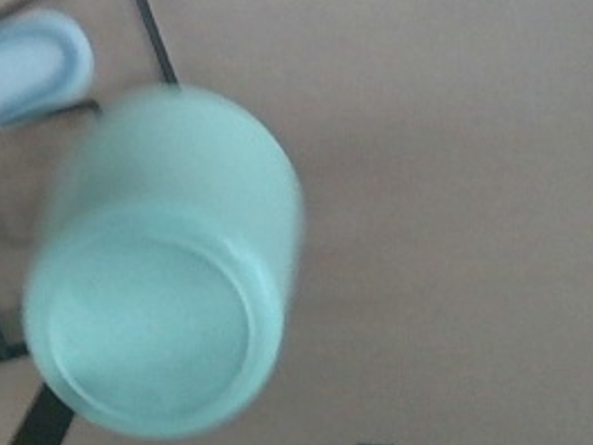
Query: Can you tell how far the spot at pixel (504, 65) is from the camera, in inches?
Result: 12.8
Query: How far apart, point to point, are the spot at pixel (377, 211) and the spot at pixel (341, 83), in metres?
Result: 0.051
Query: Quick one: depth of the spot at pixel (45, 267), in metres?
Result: 0.175
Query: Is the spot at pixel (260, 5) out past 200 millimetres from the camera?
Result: yes
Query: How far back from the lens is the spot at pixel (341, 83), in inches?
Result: 12.8
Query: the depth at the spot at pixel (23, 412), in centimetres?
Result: 36.1
